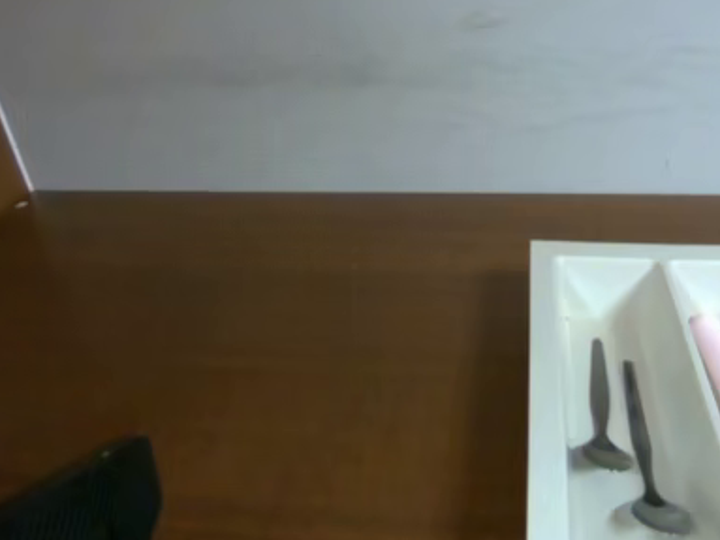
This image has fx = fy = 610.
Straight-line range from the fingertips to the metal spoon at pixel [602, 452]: 273 mm.
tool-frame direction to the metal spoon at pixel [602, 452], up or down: Down.
